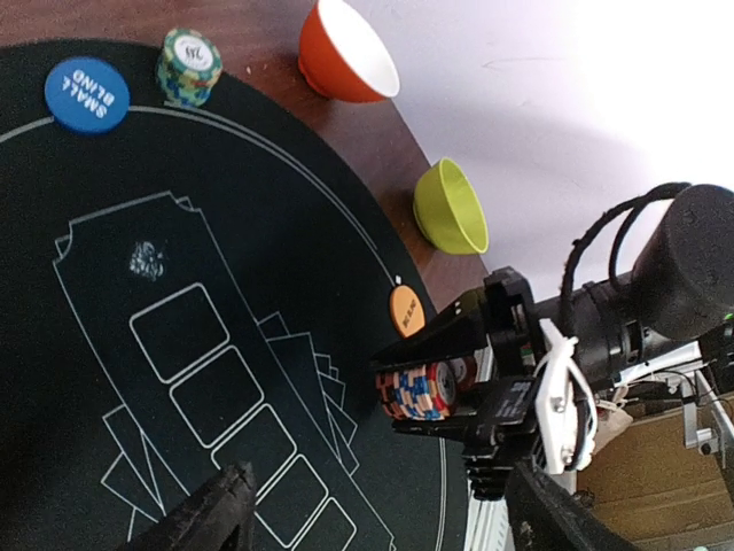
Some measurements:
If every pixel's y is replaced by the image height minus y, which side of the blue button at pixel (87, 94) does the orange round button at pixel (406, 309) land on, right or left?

right

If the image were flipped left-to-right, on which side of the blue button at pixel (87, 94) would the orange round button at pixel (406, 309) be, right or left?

left

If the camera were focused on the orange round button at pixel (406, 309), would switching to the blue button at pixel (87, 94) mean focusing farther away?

no

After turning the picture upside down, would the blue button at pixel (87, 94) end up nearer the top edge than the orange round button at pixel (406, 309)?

no

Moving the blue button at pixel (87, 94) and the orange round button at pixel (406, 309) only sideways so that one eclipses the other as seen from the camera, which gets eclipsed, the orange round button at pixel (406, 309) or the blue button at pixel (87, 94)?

the orange round button

